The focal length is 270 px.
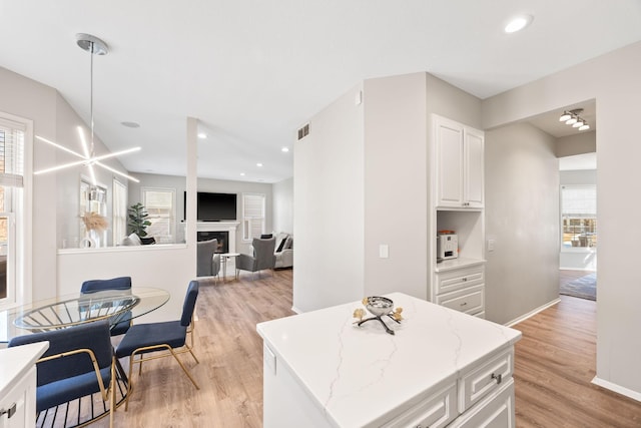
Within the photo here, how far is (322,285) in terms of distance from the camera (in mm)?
3322

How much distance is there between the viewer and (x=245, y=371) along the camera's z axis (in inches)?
97.0

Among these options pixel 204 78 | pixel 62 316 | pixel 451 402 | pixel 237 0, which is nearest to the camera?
pixel 451 402

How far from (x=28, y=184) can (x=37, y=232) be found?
47 cm

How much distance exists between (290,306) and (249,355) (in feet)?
5.03

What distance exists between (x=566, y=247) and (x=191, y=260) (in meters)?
9.05

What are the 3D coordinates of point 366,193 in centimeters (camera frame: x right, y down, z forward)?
(45, -20, 262)

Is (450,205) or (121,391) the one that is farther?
(450,205)

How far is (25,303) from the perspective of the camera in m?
2.55

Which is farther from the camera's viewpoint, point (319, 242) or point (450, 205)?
point (319, 242)

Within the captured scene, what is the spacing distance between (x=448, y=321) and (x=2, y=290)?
3.74 metres

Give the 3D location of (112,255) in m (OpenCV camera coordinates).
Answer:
(-2.47, 0.49, 3.17)

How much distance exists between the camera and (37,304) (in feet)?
7.30

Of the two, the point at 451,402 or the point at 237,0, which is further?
the point at 237,0

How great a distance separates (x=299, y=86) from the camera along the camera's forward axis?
2754mm

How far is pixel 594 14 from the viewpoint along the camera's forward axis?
5.80 feet

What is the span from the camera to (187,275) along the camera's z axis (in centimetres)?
356

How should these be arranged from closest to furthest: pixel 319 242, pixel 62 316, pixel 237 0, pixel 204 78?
pixel 237 0, pixel 62 316, pixel 204 78, pixel 319 242

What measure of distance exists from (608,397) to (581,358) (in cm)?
67

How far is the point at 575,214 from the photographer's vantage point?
7086mm

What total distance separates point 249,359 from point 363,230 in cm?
172

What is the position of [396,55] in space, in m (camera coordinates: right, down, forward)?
(0.63, -1.32, 2.23)

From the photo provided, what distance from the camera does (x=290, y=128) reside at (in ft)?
13.2
